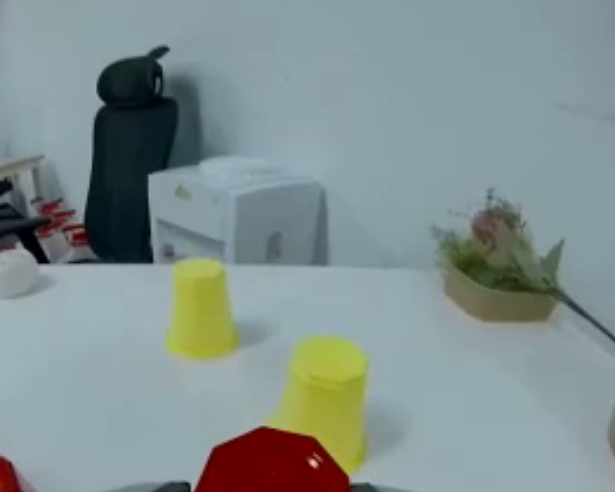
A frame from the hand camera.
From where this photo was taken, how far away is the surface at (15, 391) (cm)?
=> The surface at (15, 391) sits about 22.6 centimetres away.
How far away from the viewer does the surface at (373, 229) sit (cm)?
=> It's roughly 80.2 centimetres from the lens.
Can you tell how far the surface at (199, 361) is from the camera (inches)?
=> That's 11.8 inches.
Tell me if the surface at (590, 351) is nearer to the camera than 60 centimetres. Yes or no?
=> Yes
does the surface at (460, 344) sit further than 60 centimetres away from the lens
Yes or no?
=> No
